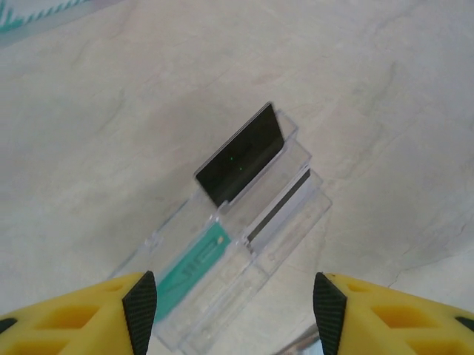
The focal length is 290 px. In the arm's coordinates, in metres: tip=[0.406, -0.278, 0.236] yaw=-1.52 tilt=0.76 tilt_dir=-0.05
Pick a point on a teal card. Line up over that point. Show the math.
Teal card: at (208, 251)
Where the gripper would land: (214, 274)
Offset right in the image ≈ -0.008 m
Offset up in the image ≈ 0.018 m
Image right, in the arm's axes = (cos(yaw), sin(yaw)) = (cos(-1.52), sin(-1.52)) = (0.051, -0.999)
Image up, in the arm's axes = (-sin(yaw), cos(yaw)) = (0.999, 0.051)
Move = offset right × image right + offset up × image up = -0.008 × (0.051, -0.999) + 0.018 × (0.999, 0.051) = (0.018, 0.009) m
Target = tip + move = (0.406, -0.278) + (0.018, 0.009) = (0.424, -0.269) m
Distance to move = √(0.018² + 0.009²) = 0.02012 m
Lined up to begin with (within 0.02 m)? 0.02012 ≥ 0.02, so no
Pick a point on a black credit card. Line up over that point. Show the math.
Black credit card: at (239, 160)
Where the gripper would land: (214, 274)
Offset right in the image ≈ 0.015 m
Offset up in the image ≈ 0.086 m
Image right, in the arm's axes = (cos(yaw), sin(yaw)) = (cos(-1.52), sin(-1.52)) = (0.051, -0.999)
Image up, in the arm's axes = (-sin(yaw), cos(yaw)) = (0.999, 0.051)
Move = offset right × image right + offset up × image up = 0.015 × (0.051, -0.999) + 0.086 × (0.999, 0.051) = (0.087, -0.011) m
Target = tip + move = (0.406, -0.278) + (0.087, -0.011) = (0.493, -0.289) m
Distance to move = √(0.087² + (-0.011)²) = 0.088 m
Lined up to begin with (within 0.02 m)? 0.088 ≥ 0.02, so no
